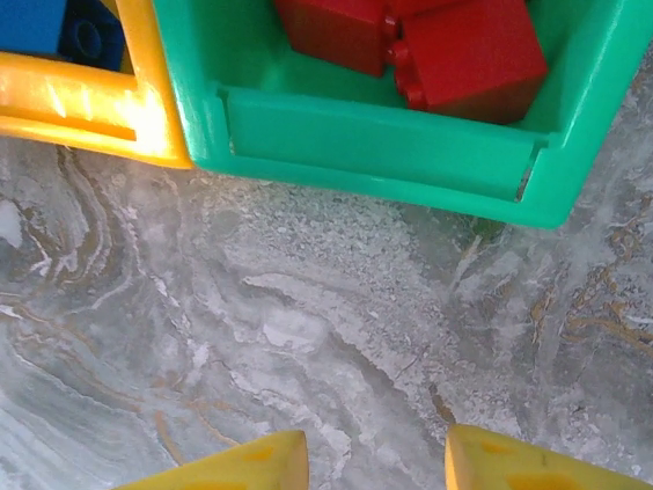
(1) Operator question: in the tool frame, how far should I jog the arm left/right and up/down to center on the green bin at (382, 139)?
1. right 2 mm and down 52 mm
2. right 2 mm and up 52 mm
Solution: 2. right 2 mm and up 52 mm
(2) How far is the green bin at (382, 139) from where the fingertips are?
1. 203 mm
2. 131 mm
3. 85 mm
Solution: 3. 85 mm
